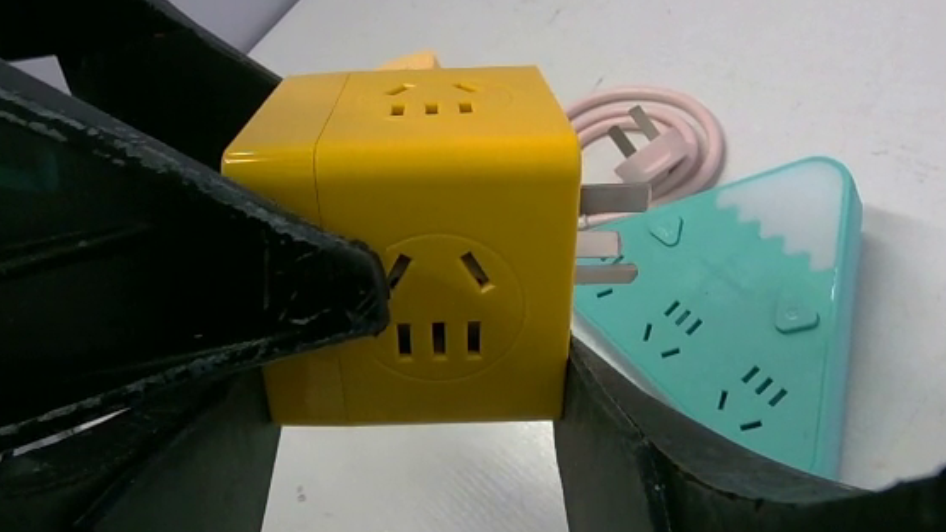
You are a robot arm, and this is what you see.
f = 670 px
In standard image pixel coordinates, would the check x(the teal triangular power strip) > x(the yellow cube socket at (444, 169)) pass?
yes
If your eyes travel down the frame, which of the yellow cube socket or the teal triangular power strip is the final one they meet?
the teal triangular power strip
After rotating the image a quarter turn to the right, would the yellow cube socket sit above or below the teal triangular power strip?
above
Applying a synthetic depth-of-field filter focused right near the lens, which would lose less detail, the yellow cube socket or the teal triangular power strip?
the yellow cube socket
Sweeping a ruler's edge top-to-bottom across the picture, which object does it meet first, the teal triangular power strip or the yellow cube socket?
the yellow cube socket
